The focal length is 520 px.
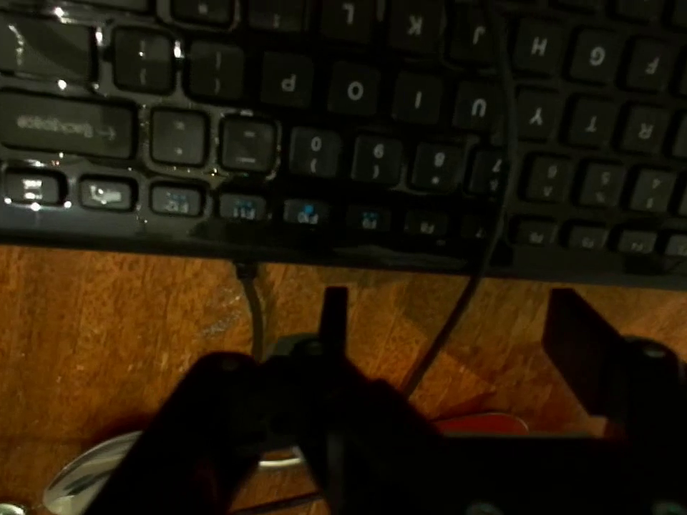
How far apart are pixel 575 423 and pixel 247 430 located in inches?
7.48

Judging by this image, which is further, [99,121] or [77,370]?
[77,370]

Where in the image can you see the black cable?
(509, 143)

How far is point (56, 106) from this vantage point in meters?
0.14

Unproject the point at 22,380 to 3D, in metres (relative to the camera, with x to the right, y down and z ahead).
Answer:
(-0.119, 0.046, 0.196)

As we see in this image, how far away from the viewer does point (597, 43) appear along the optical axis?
6.09 inches

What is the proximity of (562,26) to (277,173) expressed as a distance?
3.67 inches

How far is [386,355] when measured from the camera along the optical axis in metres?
0.21

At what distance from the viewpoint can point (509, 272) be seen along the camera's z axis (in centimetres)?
18.2

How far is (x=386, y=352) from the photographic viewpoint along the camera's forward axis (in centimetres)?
21.4

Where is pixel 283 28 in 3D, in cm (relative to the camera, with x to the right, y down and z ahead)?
(-1.6, -6.1, 14.1)

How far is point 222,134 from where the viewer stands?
14.8 centimetres

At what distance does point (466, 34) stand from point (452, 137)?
0.095ft

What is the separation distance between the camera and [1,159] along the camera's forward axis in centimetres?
14.3

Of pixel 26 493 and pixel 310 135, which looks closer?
pixel 310 135

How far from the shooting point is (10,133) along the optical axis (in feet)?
0.46

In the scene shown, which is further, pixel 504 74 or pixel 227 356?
pixel 504 74

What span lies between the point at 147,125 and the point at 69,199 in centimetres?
3.1
